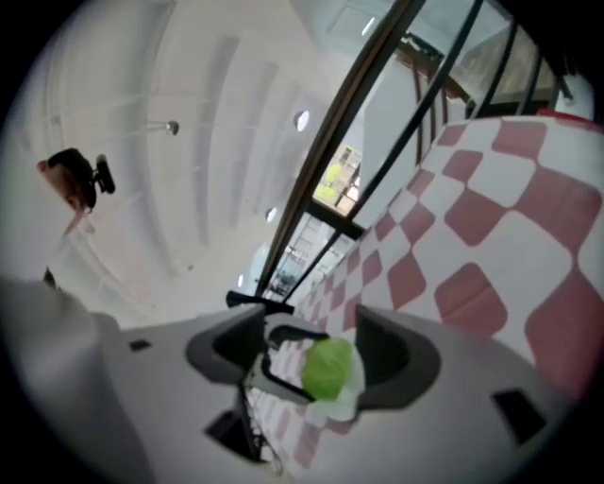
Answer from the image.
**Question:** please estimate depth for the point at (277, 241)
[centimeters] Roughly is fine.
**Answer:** It's 64 centimeters away.

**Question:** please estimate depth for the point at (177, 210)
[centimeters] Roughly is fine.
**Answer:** It's 253 centimeters away.

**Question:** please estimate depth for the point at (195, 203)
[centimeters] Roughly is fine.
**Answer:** It's 299 centimeters away.

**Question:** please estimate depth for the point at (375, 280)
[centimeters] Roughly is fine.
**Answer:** It's 27 centimeters away.

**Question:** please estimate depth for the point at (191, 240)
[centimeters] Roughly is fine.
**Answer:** It's 339 centimeters away.

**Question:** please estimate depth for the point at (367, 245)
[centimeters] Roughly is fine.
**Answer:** It's 37 centimeters away.

